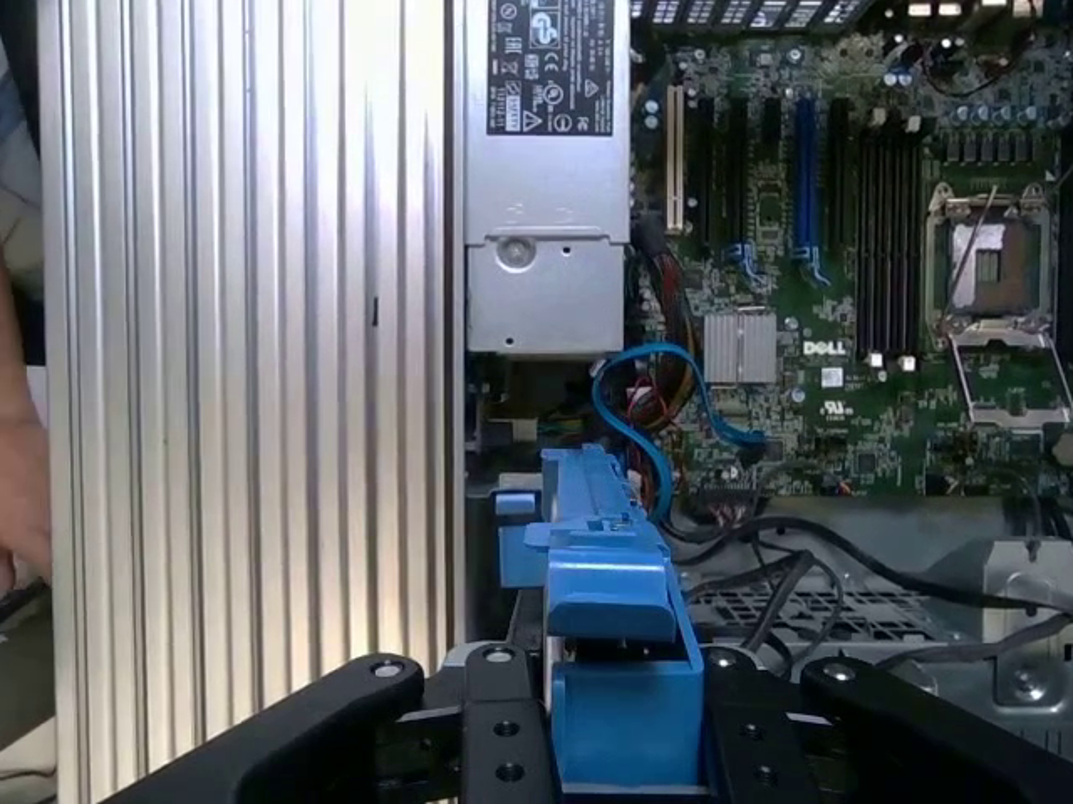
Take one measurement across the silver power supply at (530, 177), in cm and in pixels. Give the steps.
Physical size ≈ 6.4 cm
Endpoints: (466, 177), (627, 177)
Size in the image = 627 − 466 = 161 px
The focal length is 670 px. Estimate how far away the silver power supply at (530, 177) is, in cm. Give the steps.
Distance from the camera = focal length × physical size / size in the image = 670 × 6.4 / 161 = 26.6 cm
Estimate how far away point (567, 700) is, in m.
0.104
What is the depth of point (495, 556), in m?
0.286
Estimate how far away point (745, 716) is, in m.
0.100
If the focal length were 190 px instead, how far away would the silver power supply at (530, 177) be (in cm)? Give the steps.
Distance from the camera = focal length × physical size / size in the image = 190 × 6.4 / 161 = 7.6 cm
